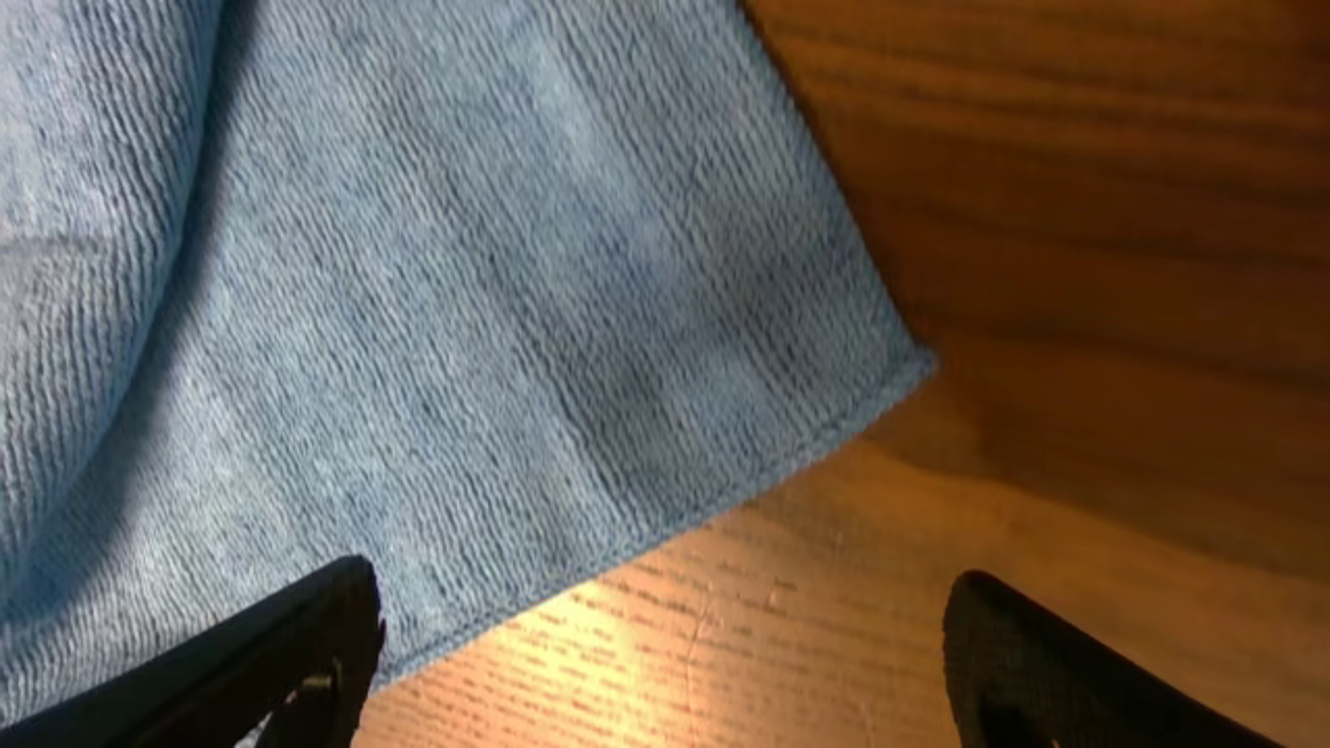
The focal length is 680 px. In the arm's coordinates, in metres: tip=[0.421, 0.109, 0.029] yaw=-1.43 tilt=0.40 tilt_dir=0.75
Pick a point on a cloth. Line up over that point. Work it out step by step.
Cloth: at (445, 308)
Going straight down, the gripper lands at: (705, 531)
Gap right in the image: about -0.054 m
Gap up in the image: about 0.043 m
Image right, in the arm's axes = (cos(yaw), sin(yaw)) = (cos(-1.43), sin(-1.43)) = (0.140, -0.990)
Image up, in the arm's axes = (-sin(yaw), cos(yaw)) = (0.990, 0.140)
Move = gap right * image right + gap up * image up = -0.054 * (0.140, -0.990) + 0.043 * (0.990, 0.140) = (0.035, 0.059) m
Target = tip + move = (0.421, 0.109) + (0.035, 0.059) = (0.456, 0.168) m
Length of the move = sqrt(0.035^2 + 0.059^2) = 0.069 m
Lined up before the move (within 0.02 m)? 0.069 >= 0.02, so no
